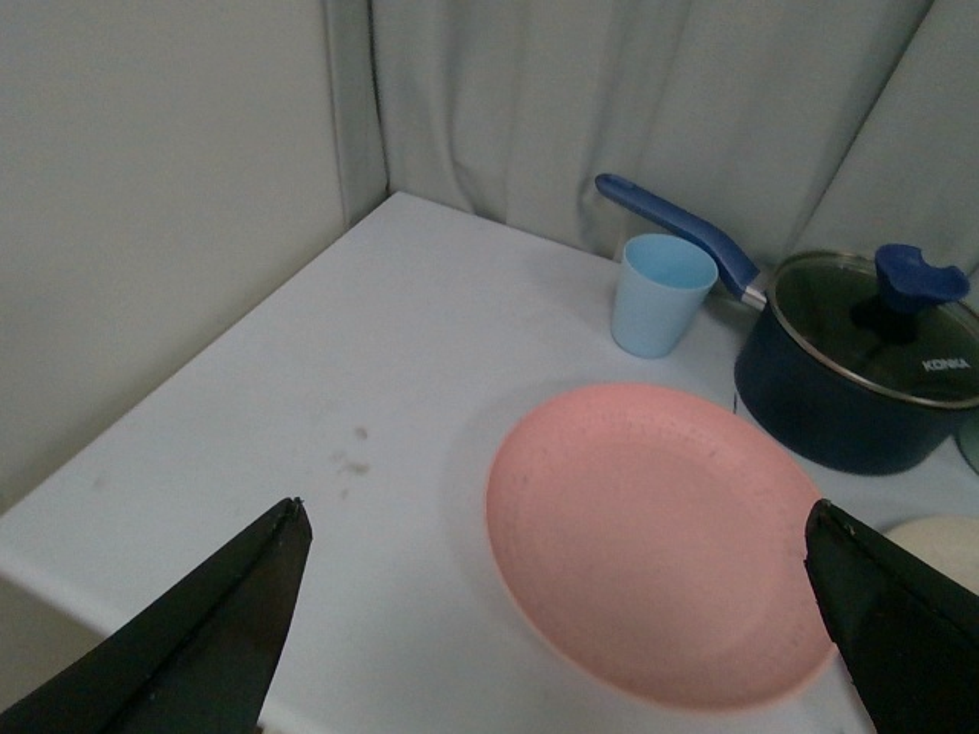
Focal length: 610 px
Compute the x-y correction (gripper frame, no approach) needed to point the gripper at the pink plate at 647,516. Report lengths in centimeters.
9.8 to the right, 21.7 down
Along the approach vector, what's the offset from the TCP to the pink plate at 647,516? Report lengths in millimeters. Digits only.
230
